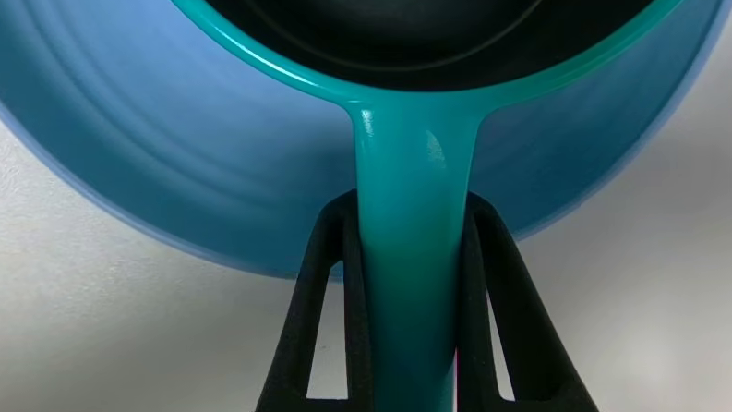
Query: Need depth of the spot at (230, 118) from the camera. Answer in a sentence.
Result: I'd estimate 6.5 in.
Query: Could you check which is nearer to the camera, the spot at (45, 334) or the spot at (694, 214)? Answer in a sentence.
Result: It's the spot at (45, 334).
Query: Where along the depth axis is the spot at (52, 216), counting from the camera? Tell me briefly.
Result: 6.4 in, roughly.
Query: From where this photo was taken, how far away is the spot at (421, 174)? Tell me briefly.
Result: Somewhere near 4.2 in.
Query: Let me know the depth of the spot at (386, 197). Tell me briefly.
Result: Looks like 4.3 in.
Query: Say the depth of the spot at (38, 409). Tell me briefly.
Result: 6.6 in, roughly.
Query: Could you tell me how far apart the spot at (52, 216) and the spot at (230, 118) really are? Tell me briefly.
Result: About 2.2 in apart.
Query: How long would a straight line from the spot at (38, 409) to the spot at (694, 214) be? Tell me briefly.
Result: Estimated: 8.3 in.
